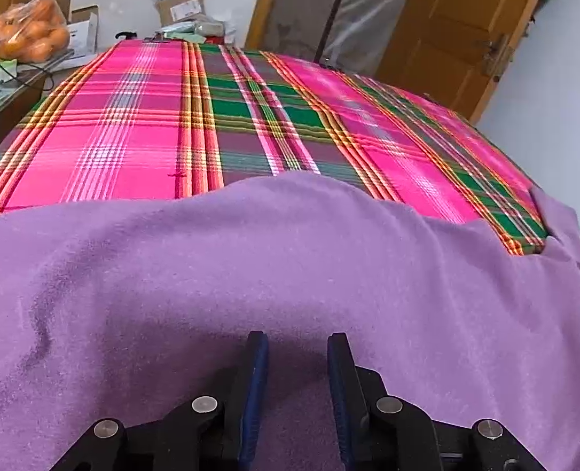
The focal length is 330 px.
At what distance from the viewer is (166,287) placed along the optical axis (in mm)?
123

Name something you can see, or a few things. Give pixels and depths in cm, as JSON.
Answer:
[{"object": "purple garment", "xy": [208, 296], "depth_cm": 12.7}]

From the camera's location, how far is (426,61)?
1.304 metres

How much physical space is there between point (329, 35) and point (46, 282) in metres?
2.009

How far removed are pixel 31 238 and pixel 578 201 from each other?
1.274m

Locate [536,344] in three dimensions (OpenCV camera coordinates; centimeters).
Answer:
(16.4, 7.0, 16.5)

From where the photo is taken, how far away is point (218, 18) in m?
1.303

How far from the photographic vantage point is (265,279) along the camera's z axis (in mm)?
144

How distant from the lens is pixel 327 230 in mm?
178

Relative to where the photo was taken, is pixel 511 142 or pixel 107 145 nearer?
pixel 107 145

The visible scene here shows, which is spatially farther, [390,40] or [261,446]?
[390,40]

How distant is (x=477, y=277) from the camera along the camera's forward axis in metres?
0.192

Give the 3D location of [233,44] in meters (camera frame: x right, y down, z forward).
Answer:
(-0.275, -0.921, 1.381)

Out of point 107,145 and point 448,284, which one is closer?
point 448,284

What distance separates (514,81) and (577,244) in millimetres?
1123

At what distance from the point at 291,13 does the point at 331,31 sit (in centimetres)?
26.6

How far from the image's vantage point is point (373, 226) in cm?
19.0

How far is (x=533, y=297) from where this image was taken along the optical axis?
192 millimetres
